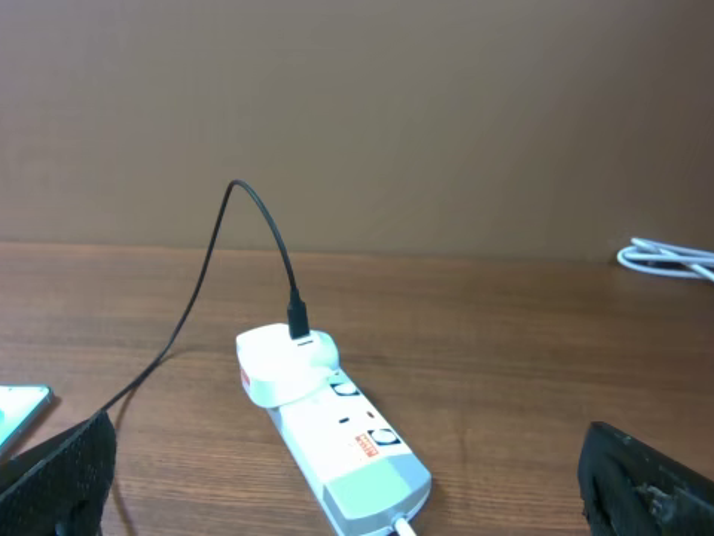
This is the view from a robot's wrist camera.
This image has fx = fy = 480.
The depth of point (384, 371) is 0.419 m.
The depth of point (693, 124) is 0.569 m.
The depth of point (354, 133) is 0.589 m.
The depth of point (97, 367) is 0.415 m.
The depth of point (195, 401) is 0.378 m.
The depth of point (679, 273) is 0.605 m.
